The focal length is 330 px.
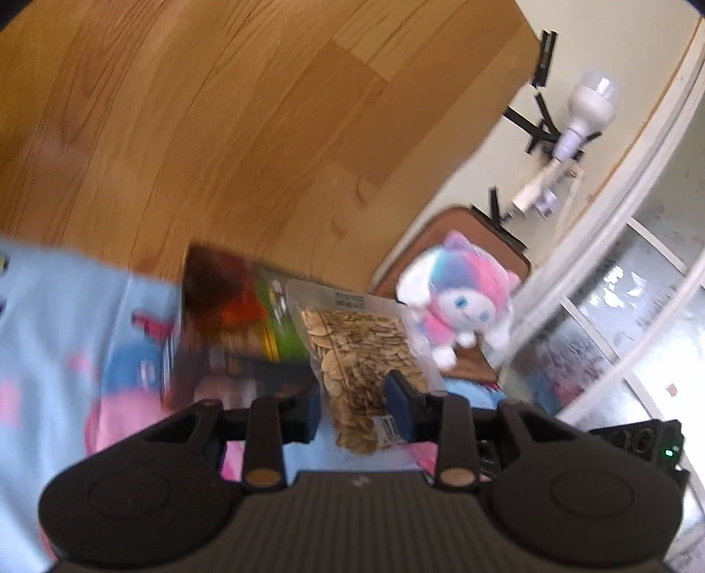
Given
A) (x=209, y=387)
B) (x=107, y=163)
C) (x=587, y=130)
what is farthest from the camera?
(x=587, y=130)

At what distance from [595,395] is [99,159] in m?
0.899

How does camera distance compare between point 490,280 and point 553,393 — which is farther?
point 553,393

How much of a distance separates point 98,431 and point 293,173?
330 mm

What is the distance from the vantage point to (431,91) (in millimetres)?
334

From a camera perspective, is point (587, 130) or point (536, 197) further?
point (536, 197)

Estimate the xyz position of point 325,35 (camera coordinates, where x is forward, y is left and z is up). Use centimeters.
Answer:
(25.3, 3.6, 27.6)

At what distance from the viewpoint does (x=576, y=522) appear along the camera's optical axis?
39 mm

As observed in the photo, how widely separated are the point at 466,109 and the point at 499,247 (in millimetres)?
272

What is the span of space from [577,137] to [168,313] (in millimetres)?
560

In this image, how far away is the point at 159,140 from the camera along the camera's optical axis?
269 mm

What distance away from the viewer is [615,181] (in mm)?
568

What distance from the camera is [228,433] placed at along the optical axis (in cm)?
8.6

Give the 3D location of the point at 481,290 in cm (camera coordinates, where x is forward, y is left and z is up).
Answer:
(44.3, -17.2, 1.8)

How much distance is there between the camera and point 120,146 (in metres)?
0.249

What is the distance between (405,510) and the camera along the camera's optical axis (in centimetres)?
4.9

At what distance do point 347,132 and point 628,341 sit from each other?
691 millimetres

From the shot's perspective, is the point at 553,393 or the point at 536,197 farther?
the point at 553,393

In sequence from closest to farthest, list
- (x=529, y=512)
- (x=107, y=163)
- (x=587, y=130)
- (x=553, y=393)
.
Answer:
(x=529, y=512)
(x=107, y=163)
(x=587, y=130)
(x=553, y=393)

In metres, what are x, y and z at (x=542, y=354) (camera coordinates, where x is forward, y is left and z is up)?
(0.705, -0.443, -0.124)

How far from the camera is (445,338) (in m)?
0.508

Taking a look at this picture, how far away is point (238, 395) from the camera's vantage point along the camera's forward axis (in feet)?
0.707

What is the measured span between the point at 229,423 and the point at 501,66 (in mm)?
488
